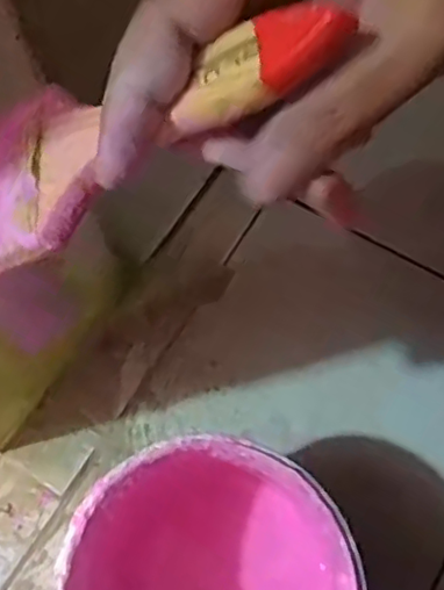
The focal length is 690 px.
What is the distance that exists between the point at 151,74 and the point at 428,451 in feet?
1.709

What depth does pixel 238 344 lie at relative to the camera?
0.667m

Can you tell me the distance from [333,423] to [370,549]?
107 millimetres

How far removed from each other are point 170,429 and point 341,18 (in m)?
0.497

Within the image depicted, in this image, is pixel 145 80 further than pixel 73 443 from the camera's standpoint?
No

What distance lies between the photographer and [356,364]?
0.653 meters

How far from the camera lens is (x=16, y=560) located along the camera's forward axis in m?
0.600

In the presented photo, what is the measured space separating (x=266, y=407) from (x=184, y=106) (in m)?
0.479

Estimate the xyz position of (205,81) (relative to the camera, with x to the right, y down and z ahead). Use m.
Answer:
(-0.004, -0.057, 0.179)

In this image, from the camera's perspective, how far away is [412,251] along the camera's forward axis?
0.690 meters

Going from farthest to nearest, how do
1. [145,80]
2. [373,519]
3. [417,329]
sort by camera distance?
[417,329]
[373,519]
[145,80]

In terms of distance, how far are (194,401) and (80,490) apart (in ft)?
0.422

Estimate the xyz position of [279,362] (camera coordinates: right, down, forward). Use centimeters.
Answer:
(5.5, 6.5, 66.7)

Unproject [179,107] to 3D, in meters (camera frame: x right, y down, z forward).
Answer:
(-0.011, -0.051, 0.183)

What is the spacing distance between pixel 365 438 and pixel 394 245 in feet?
0.641

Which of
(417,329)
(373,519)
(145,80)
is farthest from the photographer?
(417,329)

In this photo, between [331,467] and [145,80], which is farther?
[331,467]

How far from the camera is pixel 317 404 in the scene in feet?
2.082

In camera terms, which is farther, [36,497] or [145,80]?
[36,497]

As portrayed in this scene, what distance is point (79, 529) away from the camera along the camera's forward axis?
1.398 feet

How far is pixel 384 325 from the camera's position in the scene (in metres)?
0.671

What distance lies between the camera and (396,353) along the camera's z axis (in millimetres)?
658

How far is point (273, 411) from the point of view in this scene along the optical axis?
63.2cm
